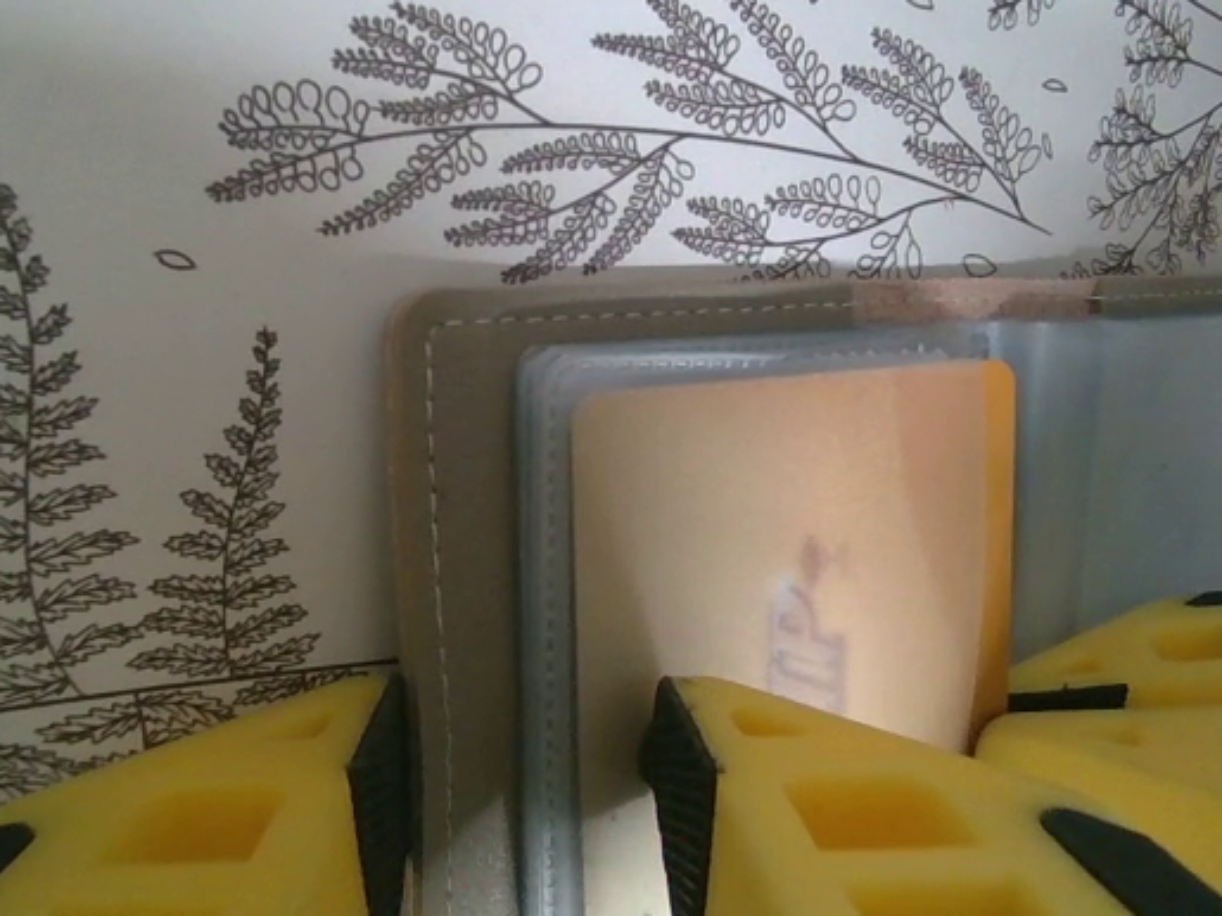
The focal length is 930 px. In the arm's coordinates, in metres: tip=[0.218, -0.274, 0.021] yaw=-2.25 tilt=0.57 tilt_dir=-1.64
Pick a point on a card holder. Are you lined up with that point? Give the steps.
Card holder: at (452, 523)
Spot straight below the gripper: (536, 719)
Error right in the image ≈ -0.008 m
Error up in the image ≈ 0.022 m
Image right, in the arm's axes = (cos(yaw), sin(yaw)) = (cos(-2.25), sin(-2.25)) = (-0.628, -0.778)
Image up, in the arm's axes = (-sin(yaw), cos(yaw)) = (0.778, -0.628)
Move = error right · image right + error up · image up = -0.008 · (-0.628, -0.778) + 0.022 · (0.778, -0.628) = (0.022, -0.008) m
Target = tip + move = (0.218, -0.274) + (0.022, -0.008) = (0.240, -0.282) m
Distance to move = √(0.022² + (-0.008)²) = 0.023 m
Lined up (within 0.02 m)? 0.023 ≥ 0.02, so no
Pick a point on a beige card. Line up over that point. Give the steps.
Beige card: at (796, 523)
Spot straight below the gripper: (536, 719)
Error right in the image ≈ 0.030 m
Error up in the image ≈ 0.017 m
Image right, in the arm's axes = (cos(yaw), sin(yaw)) = (cos(-2.25), sin(-2.25)) = (-0.628, -0.778)
Image up, in the arm's axes = (-sin(yaw), cos(yaw)) = (0.778, -0.628)
Move = error right · image right + error up · image up = 0.030 · (-0.628, -0.778) + 0.017 · (0.778, -0.628) = (-0.006, -0.034) m
Target = tip + move = (0.218, -0.274) + (-0.006, -0.034) = (0.212, -0.308) m
Distance to move = √((-0.006)² + (-0.034)²) = 0.035 m
Already lined up (within 0.02 m)? 0.035 ≥ 0.02, so no
